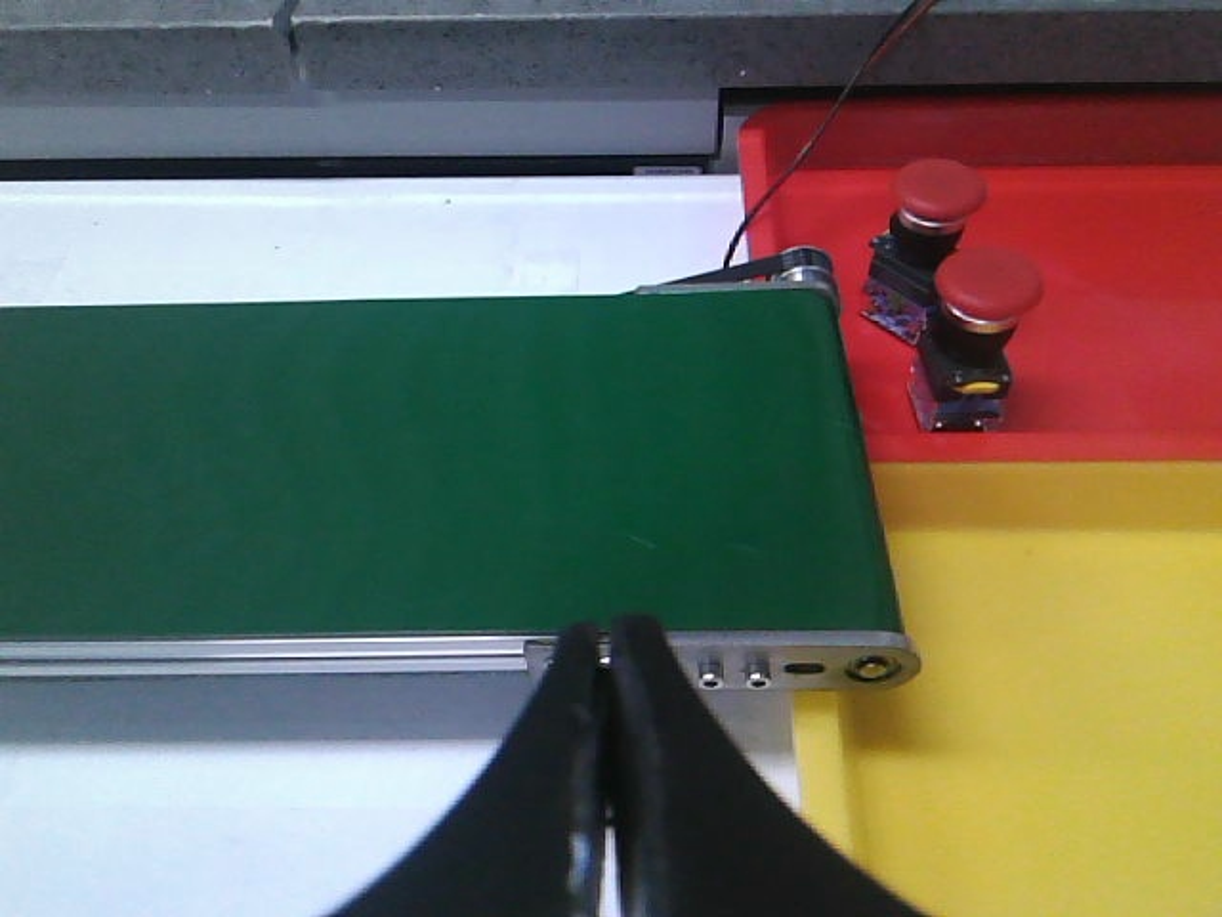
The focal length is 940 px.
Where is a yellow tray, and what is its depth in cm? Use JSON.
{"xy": [1041, 774], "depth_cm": 30.8}
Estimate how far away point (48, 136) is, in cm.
54.9
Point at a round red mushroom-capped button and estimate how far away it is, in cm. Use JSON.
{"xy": [936, 190], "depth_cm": 39.3}
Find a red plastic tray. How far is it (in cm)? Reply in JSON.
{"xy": [1104, 182], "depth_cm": 51.4}
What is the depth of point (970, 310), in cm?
34.8
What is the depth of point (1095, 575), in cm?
35.6
